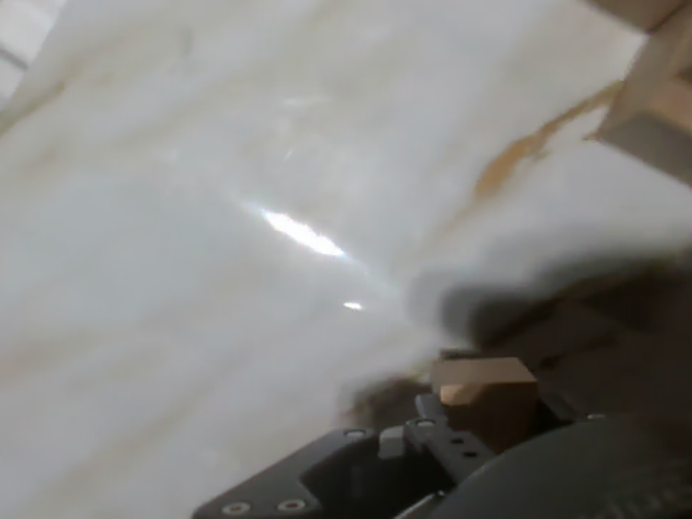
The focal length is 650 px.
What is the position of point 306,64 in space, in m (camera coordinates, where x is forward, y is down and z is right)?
(0.308, -0.092, -0.019)

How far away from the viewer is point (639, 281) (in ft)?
0.997

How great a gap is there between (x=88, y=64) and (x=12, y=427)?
176mm

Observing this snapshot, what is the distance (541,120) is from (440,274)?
0.087 meters

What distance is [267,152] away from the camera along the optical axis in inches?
12.22

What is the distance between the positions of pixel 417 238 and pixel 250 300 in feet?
0.279

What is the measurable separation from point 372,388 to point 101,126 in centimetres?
17.8

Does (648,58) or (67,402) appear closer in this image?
(648,58)

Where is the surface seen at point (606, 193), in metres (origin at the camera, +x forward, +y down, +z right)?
(0.303, -0.031, 0.123)

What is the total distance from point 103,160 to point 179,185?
0.038m

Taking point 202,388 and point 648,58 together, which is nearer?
point 648,58

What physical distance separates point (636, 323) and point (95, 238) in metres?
0.260

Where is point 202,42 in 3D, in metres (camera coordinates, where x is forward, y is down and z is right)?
(0.310, -0.102, -0.067)

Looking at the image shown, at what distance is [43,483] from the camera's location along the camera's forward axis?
1.048 feet

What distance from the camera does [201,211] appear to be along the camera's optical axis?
31.3cm

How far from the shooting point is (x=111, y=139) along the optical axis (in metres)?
0.314

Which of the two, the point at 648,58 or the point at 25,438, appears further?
the point at 25,438

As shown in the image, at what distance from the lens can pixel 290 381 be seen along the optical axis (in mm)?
313

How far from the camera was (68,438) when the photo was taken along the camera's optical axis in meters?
0.319

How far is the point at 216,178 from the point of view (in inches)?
12.28

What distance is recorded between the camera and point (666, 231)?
30.3cm
